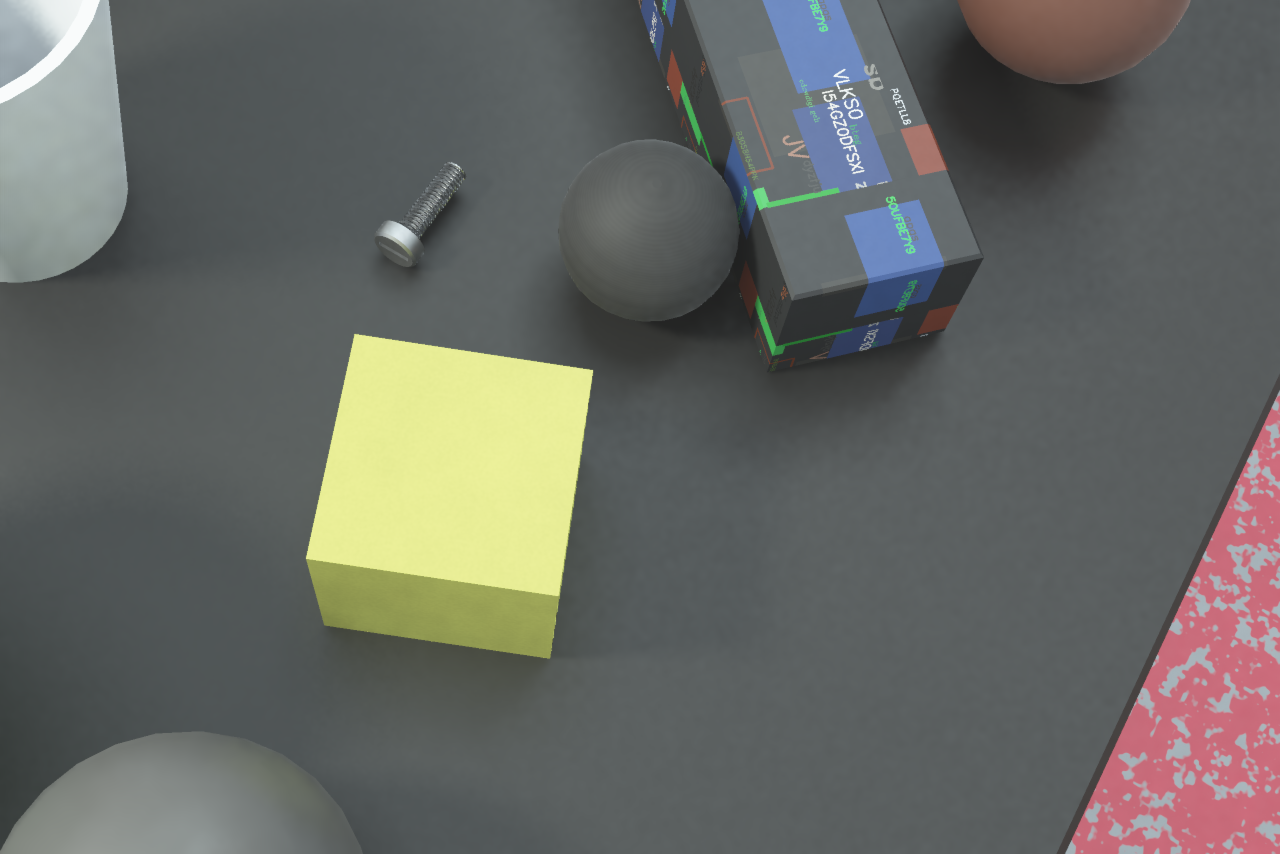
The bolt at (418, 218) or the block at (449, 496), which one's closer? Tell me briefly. Should be the block.
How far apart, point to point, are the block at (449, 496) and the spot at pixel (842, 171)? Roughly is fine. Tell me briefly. approx 4 inches
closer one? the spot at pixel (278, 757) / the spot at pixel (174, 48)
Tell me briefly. The spot at pixel (278, 757).
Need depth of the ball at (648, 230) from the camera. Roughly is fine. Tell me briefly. 14 inches.
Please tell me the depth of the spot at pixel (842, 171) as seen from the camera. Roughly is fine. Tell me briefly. 15 inches or so.
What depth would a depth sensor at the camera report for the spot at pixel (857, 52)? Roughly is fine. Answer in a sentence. That's 15 inches.
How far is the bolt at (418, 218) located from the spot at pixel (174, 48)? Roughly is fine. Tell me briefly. Somewhere around 3 inches.
